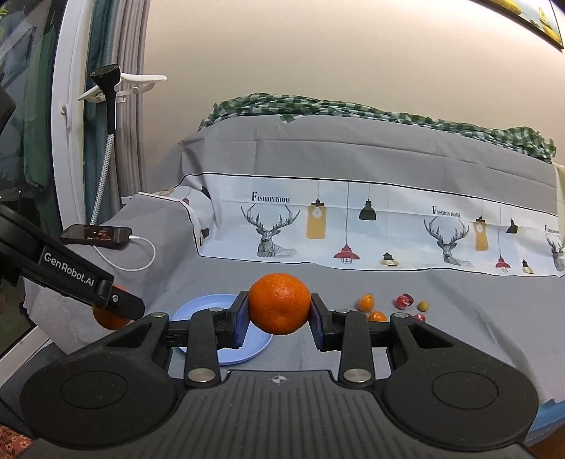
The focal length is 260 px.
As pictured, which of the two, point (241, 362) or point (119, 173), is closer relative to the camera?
point (241, 362)

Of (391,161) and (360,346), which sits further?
(391,161)

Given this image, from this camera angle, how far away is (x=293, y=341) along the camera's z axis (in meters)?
0.474

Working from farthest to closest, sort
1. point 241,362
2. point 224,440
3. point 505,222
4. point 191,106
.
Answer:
point 191,106
point 505,222
point 241,362
point 224,440

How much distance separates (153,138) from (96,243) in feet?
2.794

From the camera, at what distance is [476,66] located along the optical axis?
734 millimetres

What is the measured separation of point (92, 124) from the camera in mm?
835

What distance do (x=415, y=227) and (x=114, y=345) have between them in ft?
2.933

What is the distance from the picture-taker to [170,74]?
38.15 inches

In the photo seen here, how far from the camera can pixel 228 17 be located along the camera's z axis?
33.20 inches

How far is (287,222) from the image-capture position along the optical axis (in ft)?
2.835

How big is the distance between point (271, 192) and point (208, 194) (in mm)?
211

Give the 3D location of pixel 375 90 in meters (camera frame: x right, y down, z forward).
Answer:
(0.373, -0.577, 0.877)

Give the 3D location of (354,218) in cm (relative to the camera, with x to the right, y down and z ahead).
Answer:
(23.8, -6.2, 83.7)

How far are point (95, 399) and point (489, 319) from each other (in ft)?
2.273

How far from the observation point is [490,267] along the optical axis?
2.328 ft

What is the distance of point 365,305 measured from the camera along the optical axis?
21.82 inches

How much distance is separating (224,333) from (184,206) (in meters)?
0.686

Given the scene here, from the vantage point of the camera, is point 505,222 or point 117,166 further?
point 117,166

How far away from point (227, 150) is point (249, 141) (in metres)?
0.082

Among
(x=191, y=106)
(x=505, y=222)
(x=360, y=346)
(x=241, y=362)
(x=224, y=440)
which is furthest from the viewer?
(x=191, y=106)

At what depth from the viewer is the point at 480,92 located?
0.770m

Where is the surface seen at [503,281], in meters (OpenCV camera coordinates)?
(0.727, 0.145, 0.625)
